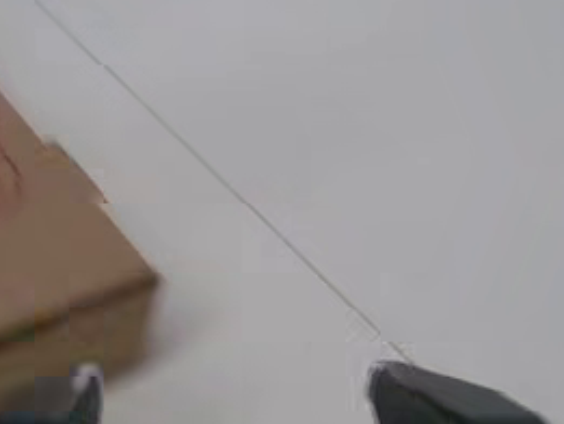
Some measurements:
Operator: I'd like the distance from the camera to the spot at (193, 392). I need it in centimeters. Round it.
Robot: Around 27 centimeters.
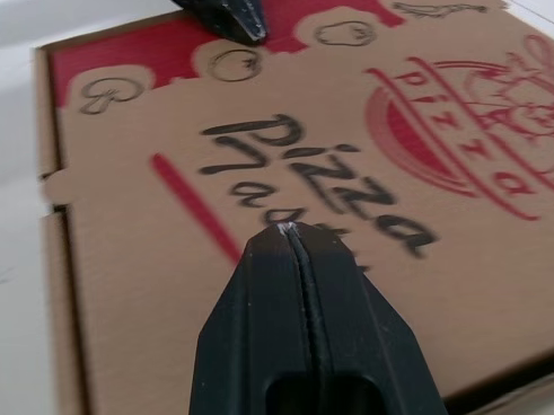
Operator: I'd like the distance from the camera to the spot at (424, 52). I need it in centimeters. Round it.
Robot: Around 17 centimeters.
